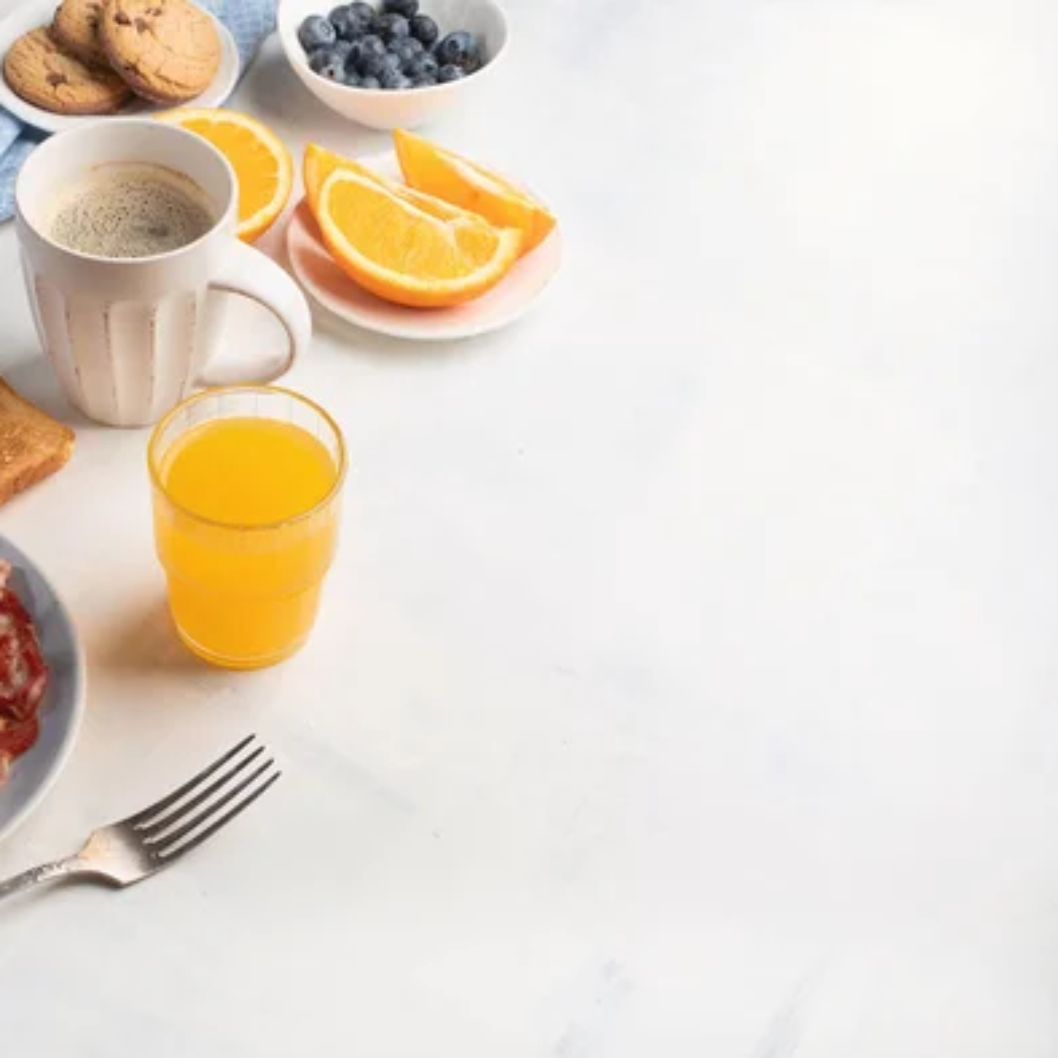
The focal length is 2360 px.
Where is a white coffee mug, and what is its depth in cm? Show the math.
Position in the image: (143, 299)
Endpoints: (73, 130), (194, 385)
Apparent span = √((194 - 73)² + (385 - 130)²) = 282 px
Physical span ≈ 10.7 cm
Depth = focal length × physical span / apparent span = 2360 × 10.7 / 282 = 89.5 cm
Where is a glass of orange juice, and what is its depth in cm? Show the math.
Position in the image: (245, 519)
Endpoints: (243, 667), (248, 388)
Apparent span = √((248 - 243)² + (667 - 388)²) = 279 px
Physical span ≈ 9.9 cm
Depth = focal length × physical span / apparent span = 2360 × 9.9 / 279 = 83.7 cm
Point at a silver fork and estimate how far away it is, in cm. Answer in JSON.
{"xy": [95, 860], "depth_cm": 80.0}
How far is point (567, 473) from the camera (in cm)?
93.9
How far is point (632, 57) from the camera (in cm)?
115.5
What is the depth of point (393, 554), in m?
0.904
